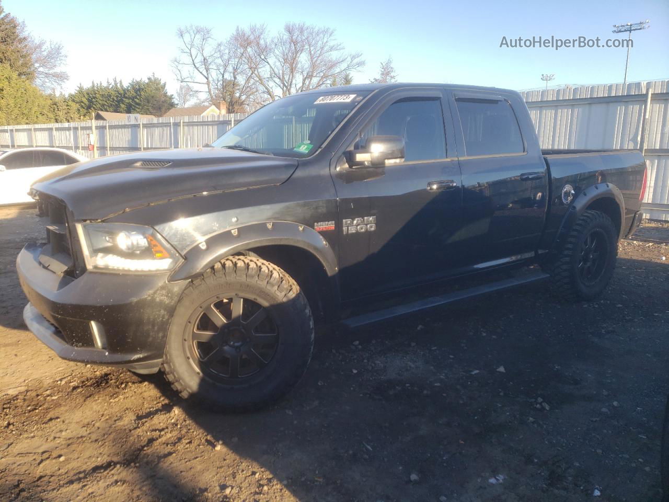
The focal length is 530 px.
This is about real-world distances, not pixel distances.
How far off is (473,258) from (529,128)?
1.43 m

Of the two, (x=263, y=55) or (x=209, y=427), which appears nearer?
(x=209, y=427)

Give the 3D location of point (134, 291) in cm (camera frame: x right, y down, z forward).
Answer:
(-100, 20, 264)

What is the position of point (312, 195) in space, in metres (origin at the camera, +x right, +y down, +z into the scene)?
(-0.14, -0.34, 3.22)

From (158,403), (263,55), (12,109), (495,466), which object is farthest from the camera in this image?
(263,55)

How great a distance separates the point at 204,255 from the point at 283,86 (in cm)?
4361

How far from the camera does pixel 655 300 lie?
18.0 feet

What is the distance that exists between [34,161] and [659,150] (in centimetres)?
1334

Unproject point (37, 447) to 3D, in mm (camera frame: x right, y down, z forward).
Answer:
(-1527, 1010, 2727)

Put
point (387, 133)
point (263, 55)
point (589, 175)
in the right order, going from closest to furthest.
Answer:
point (387, 133), point (589, 175), point (263, 55)

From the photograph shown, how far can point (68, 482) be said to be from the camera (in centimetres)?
246

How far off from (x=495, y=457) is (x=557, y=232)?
273 cm

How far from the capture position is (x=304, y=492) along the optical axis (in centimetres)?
247

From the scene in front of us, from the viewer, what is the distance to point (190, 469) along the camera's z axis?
259 cm

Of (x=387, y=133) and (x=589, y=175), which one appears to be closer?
(x=387, y=133)

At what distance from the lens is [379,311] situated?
3.77 meters

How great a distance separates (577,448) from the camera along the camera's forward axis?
9.45 feet

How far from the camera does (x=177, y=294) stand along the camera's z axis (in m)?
2.75

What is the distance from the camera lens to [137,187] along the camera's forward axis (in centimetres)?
276

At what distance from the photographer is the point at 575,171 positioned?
4918mm

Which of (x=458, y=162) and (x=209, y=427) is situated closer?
(x=209, y=427)

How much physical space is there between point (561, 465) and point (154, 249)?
2.36 meters

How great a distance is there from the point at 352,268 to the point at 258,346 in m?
0.82
